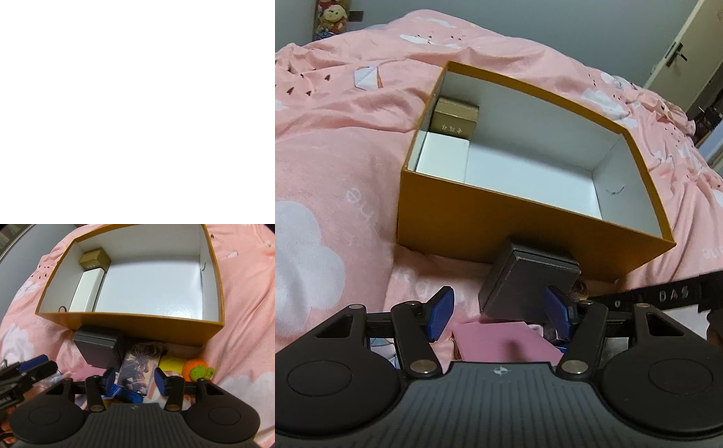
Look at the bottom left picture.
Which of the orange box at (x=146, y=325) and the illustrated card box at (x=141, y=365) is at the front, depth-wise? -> The orange box.
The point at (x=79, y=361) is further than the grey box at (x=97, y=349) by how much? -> 7 centimeters.
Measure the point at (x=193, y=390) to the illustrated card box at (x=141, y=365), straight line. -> 12 centimeters.
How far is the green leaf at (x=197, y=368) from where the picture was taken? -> 15 centimeters.
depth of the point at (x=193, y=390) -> 9 centimeters.
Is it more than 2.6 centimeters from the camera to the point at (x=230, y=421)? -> Yep.
